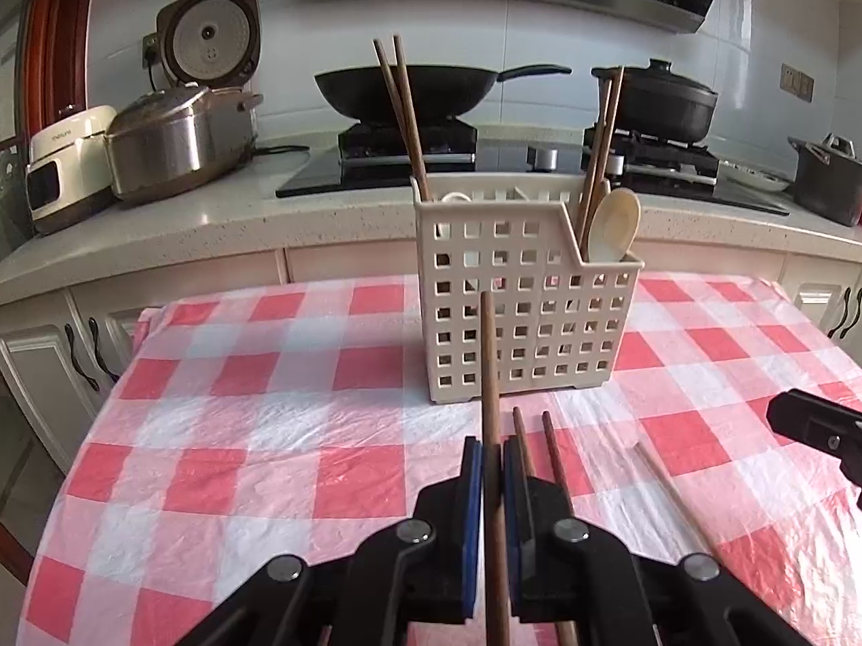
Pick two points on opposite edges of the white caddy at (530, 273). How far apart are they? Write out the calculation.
Physical span ≈ 16.2 cm
Endpoints: (524, 174), (539, 389)
Span in the image = sqrt((539 - 524)^2 + (389 - 174)^2) = 216 px
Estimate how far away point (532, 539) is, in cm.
7.9
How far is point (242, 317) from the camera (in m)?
0.391
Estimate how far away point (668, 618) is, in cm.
6.3
